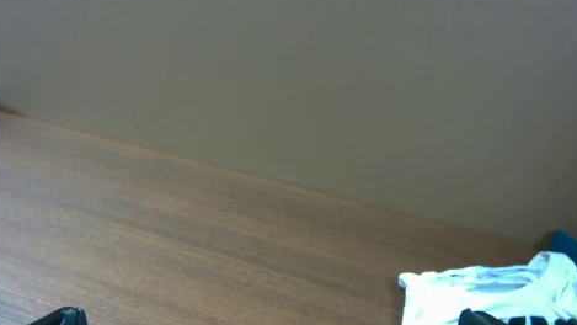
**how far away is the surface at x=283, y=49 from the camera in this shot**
57.3 cm.

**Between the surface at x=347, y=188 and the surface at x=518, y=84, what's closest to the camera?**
The surface at x=518, y=84.

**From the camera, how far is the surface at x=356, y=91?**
57.0 cm.

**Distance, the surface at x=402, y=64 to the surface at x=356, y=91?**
7.0 cm.

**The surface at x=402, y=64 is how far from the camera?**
54.3 cm.

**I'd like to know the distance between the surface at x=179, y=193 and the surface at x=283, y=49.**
25.0 cm.

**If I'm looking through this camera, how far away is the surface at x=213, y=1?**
57.1 cm.

